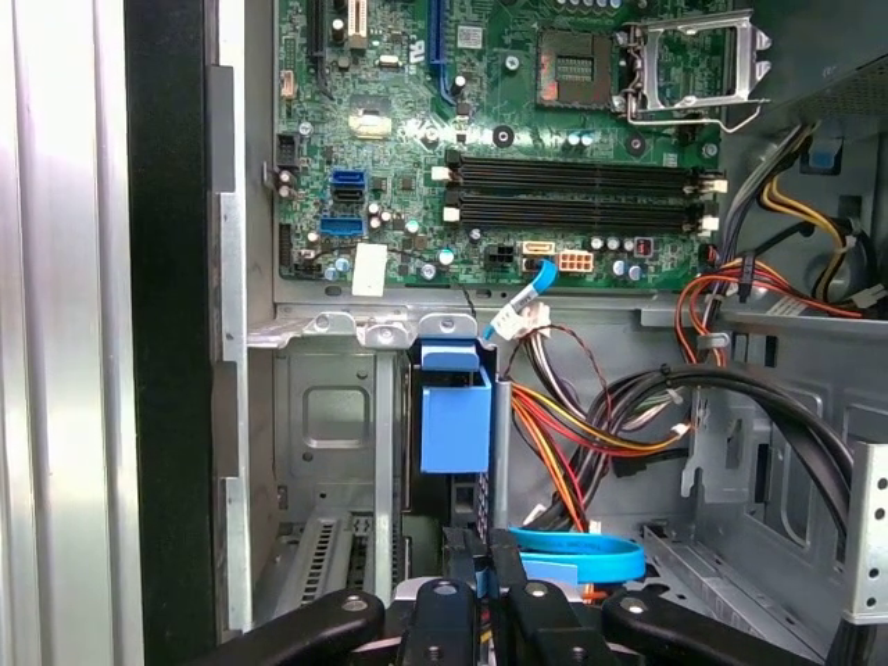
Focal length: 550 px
Is the blue plastic latch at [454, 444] narrow enough for a 0.039 m grip?
A: No
B: Yes
B: Yes
On the screen, to get to the blue plastic latch, which vertical direction does the green circuit board at [497, 42] need to take?
A: down
B: up
A: down
How does the green circuit board at [497, 42] compare with the blue plastic latch in distance from the camera? Select closer or farther.
A: closer
B: farther
B: farther
